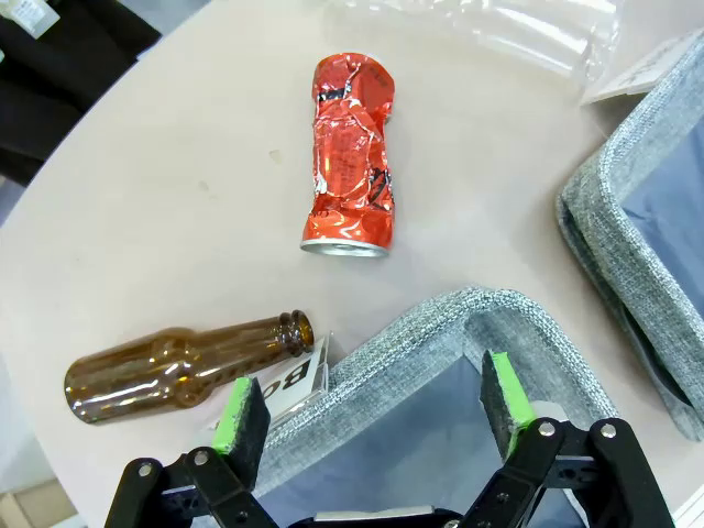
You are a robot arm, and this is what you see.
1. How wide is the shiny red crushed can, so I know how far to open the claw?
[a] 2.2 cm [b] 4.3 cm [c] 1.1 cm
b
